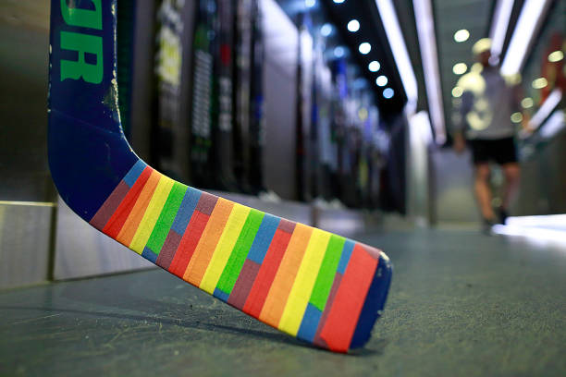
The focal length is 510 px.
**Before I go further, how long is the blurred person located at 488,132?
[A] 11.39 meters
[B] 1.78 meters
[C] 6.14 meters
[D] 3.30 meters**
B

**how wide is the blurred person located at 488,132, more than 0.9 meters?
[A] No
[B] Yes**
A

